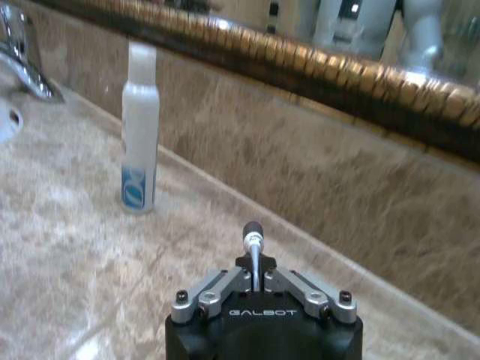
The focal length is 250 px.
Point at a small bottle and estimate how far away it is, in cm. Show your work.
Location: (140, 97)
Edges: (123, 127), (158, 128)
Apparent size = sqrt((158 - 123)^2 + (128 - 127)^2) = 35 px
Actual size: about 3.6 cm
Depth = focal length * actual size / apparent size = 250 * 3.6 / 35 = 25.7 cm
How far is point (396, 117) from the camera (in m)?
0.261
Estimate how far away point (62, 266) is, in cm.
21.2
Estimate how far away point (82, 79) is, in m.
0.552
